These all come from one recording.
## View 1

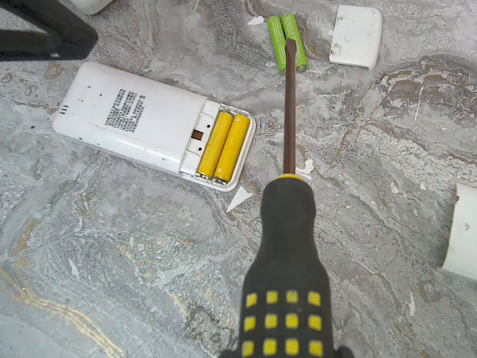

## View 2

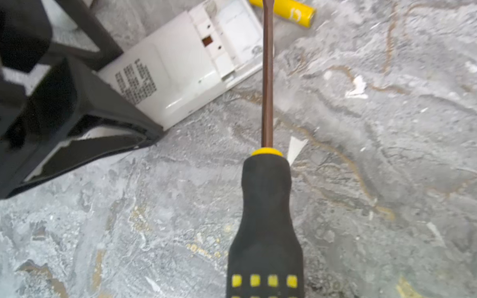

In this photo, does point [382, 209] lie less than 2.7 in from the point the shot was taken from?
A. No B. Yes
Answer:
A
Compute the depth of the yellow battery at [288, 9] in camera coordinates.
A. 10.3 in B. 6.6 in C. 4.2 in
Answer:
B
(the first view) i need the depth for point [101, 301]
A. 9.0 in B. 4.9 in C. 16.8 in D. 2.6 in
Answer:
A
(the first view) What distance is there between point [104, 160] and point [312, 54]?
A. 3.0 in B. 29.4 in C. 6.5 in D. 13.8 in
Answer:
C
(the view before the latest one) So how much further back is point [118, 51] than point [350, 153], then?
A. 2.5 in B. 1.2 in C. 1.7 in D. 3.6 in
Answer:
C
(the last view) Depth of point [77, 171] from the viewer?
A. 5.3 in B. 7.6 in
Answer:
B
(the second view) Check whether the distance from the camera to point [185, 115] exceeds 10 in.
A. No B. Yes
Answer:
A
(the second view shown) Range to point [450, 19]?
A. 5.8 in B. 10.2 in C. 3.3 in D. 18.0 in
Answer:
A
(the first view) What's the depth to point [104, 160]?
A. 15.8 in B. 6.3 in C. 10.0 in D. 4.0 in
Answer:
C
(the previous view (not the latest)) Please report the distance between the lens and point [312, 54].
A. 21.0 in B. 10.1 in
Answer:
B
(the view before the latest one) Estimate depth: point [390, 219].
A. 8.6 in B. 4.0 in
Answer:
A
